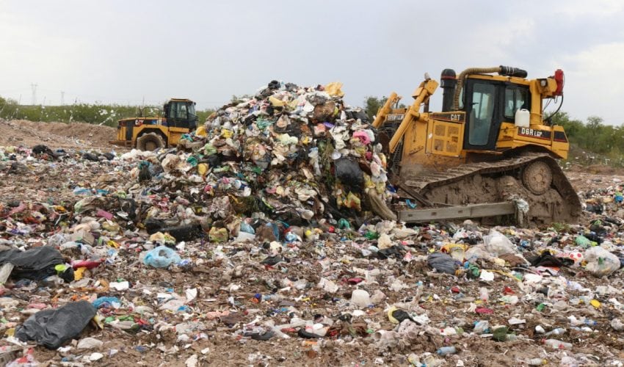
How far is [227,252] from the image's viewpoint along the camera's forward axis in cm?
569

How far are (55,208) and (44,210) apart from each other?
0.14 m

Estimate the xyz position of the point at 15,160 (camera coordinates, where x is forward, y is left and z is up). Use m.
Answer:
(11.42, 6.05, 0.47)

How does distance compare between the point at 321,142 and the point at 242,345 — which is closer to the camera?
the point at 242,345

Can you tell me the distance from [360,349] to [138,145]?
594 inches

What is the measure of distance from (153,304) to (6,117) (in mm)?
28532

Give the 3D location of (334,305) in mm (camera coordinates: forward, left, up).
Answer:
(4430, -177, -966)

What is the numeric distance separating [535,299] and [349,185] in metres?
3.00

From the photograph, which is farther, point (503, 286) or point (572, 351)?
point (503, 286)

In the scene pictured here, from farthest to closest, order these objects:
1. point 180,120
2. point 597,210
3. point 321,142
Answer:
point 180,120 → point 597,210 → point 321,142

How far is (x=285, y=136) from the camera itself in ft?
23.7

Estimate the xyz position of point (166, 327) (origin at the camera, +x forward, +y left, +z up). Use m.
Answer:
(3.67, 0.95, -0.94)

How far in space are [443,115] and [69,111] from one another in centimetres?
2870

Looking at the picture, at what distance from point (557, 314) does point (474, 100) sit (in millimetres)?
4847

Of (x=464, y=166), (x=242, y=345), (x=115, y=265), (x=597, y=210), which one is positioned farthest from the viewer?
(x=597, y=210)

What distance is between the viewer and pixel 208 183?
688 cm

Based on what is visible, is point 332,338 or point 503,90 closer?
point 332,338

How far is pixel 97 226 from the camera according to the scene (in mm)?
6039

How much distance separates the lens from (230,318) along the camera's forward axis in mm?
3982

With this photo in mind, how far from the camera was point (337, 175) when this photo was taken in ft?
23.1

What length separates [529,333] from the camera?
12.9 feet

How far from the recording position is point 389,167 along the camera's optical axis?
8367mm

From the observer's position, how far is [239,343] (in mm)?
3547
